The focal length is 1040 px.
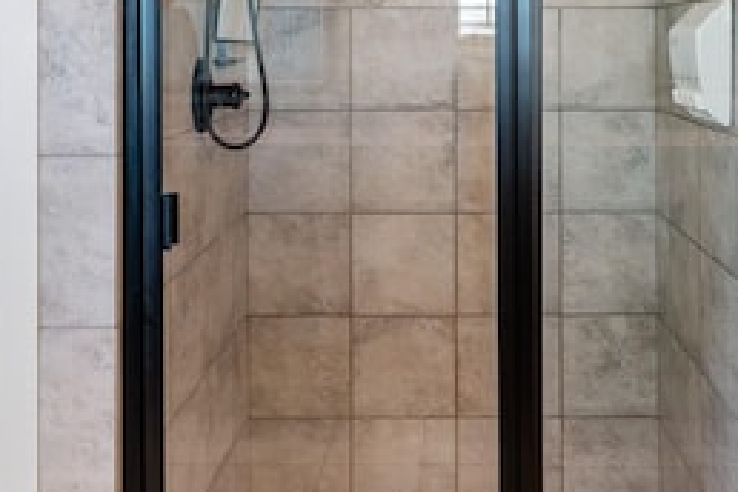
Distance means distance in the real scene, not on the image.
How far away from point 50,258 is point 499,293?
787 mm

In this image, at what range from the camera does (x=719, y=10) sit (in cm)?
178

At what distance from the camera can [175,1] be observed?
6.20 feet

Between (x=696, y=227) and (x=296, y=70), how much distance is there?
0.78 meters

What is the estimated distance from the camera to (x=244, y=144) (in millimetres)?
1929

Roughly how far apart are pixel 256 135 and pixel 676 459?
981 mm

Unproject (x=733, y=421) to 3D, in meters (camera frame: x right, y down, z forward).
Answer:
(0.67, 0.32, 1.87)

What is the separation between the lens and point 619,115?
1.81m

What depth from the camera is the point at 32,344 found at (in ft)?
6.29

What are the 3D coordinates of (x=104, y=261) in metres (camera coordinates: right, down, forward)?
(-0.45, 0.02, 1.89)

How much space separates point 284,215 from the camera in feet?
6.32

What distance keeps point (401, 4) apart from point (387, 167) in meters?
0.29

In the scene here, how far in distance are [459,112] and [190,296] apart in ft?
1.95

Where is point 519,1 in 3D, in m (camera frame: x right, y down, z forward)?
(0.27, -0.43, 1.79)

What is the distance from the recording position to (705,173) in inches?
71.6

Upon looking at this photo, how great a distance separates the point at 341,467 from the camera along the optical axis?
1953mm

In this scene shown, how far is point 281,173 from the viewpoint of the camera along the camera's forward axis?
192 cm

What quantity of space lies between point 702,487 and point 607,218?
54cm
